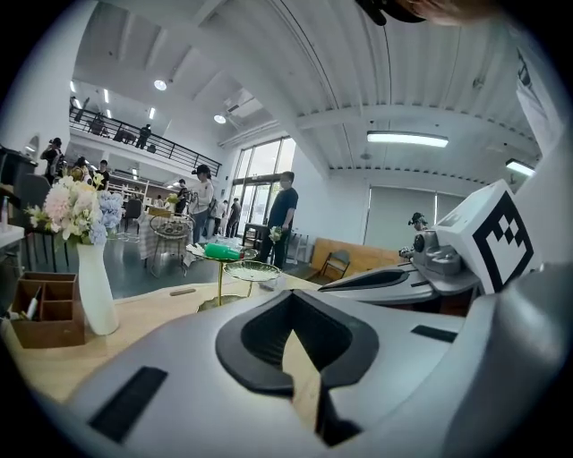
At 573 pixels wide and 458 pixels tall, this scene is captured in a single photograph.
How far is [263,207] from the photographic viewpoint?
4662mm

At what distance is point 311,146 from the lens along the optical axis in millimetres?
2353

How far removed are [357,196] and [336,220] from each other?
0.837 metres

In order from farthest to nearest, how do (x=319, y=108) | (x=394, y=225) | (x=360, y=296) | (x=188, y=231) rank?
(x=394, y=225) > (x=319, y=108) > (x=188, y=231) > (x=360, y=296)

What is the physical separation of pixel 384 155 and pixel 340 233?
206.6 cm

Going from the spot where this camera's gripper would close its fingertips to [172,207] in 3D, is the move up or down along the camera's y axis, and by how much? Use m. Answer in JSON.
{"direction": "up", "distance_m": 0.317}

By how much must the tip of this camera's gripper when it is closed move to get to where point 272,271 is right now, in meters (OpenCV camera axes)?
(-0.067, 0.117, 0.387)

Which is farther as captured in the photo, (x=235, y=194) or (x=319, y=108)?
(x=235, y=194)

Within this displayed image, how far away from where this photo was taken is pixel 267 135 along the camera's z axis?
448.1 centimetres

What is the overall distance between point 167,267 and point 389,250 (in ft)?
13.561

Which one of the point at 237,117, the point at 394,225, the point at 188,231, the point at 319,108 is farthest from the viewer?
the point at 237,117

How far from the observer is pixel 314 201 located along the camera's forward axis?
3.670 meters

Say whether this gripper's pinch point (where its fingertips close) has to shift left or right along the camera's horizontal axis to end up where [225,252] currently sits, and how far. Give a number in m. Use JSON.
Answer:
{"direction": "left", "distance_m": 0.149}

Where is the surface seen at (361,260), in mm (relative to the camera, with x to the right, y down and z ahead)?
(1713, 805, 2907)

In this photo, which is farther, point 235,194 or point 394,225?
point 235,194

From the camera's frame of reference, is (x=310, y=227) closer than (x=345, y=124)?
No

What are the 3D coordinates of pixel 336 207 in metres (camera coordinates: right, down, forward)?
(1.254, -0.514, 3.414)

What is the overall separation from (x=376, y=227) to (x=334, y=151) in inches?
82.05

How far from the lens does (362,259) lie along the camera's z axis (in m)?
2.902

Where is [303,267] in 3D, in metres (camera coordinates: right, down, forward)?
(0.369, 0.976, 3.098)

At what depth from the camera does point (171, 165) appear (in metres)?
4.032

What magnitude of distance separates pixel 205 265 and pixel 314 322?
7.707 feet

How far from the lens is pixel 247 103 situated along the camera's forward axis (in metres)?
3.593

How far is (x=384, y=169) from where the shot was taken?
9.401ft

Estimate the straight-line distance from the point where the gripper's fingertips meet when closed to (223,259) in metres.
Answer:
0.229

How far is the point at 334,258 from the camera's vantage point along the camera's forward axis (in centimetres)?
312.6

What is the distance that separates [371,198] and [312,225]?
1.726m
